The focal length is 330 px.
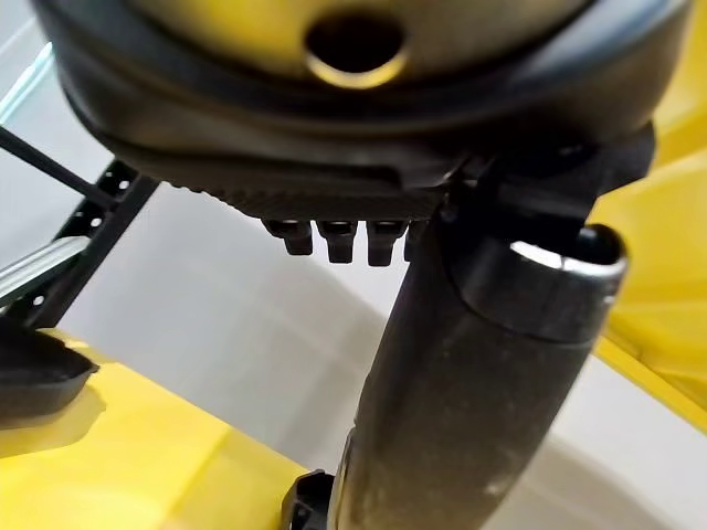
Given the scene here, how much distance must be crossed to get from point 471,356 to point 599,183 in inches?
1.39

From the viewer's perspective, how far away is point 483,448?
6.7 centimetres

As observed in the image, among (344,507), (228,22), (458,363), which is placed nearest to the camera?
(228,22)

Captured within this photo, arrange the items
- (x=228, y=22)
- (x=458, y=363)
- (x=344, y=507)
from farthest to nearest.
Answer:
(x=344, y=507), (x=458, y=363), (x=228, y=22)

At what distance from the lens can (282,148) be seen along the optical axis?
52 millimetres

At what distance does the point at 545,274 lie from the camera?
0.179 ft

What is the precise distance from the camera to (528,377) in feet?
0.197

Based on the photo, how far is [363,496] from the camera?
8.2 centimetres

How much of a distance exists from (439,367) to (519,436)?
21 mm

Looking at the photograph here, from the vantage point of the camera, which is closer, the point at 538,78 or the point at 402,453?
the point at 538,78

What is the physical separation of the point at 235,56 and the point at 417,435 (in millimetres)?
72

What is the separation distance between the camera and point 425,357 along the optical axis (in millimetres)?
63

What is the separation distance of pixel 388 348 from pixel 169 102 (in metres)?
0.056

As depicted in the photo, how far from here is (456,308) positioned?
59mm

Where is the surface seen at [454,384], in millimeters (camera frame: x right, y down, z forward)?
(16, 20, 63)

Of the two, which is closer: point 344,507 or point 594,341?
point 594,341

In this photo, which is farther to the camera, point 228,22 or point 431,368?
point 431,368

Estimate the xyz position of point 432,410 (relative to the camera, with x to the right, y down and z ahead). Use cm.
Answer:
(1.3, 2.6, 6.6)

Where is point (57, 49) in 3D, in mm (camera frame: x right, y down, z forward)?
(-42, -31, 44)

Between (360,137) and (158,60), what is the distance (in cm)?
2.8

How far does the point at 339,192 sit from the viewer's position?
60mm

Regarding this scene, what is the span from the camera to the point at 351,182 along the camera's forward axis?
2.25 inches
